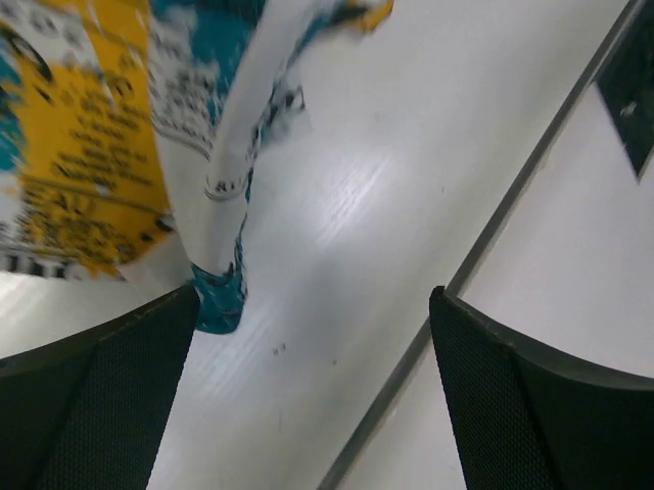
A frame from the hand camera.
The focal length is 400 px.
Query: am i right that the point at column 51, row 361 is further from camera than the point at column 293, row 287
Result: No.
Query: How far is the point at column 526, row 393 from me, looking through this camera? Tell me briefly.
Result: Close to 76 mm.
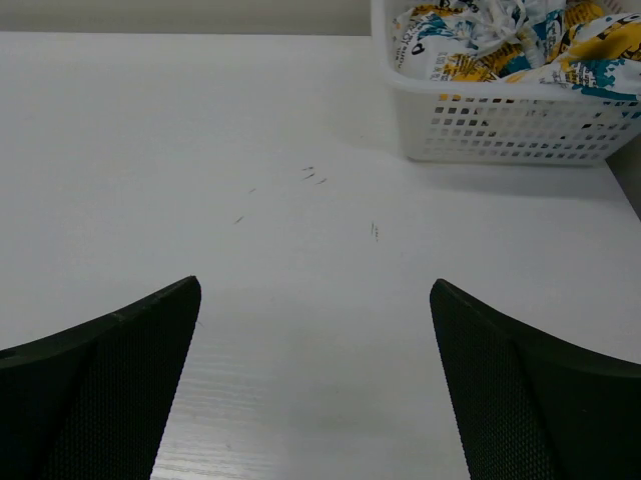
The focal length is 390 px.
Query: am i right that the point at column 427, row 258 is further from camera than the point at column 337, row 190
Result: No.
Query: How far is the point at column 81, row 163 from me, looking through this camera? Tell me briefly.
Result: Close to 388 mm.
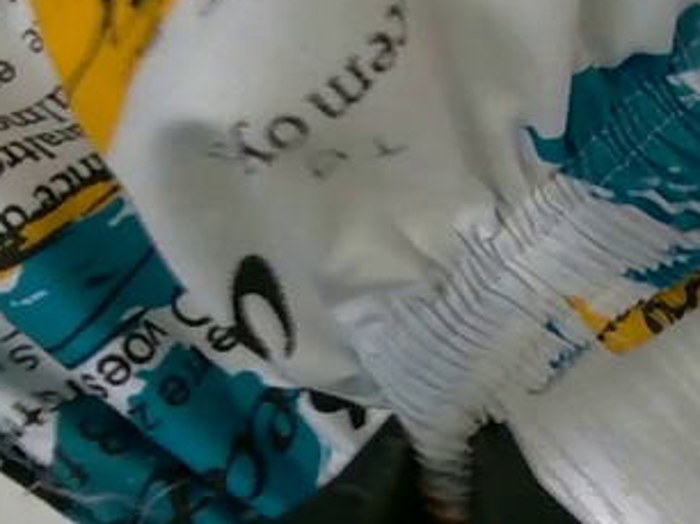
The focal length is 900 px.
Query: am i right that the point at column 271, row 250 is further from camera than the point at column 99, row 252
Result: No.
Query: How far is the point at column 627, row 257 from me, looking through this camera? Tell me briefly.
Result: Close to 131 mm.
